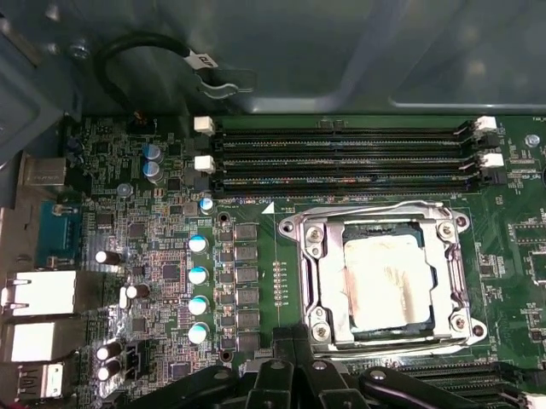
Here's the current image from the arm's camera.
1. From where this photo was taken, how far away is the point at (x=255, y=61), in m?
0.148
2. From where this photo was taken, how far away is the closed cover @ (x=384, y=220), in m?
0.171
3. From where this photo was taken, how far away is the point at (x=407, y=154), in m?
0.184
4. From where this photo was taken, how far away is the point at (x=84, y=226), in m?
0.166
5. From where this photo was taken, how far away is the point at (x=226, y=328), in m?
0.161
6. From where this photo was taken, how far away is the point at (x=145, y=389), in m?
0.153
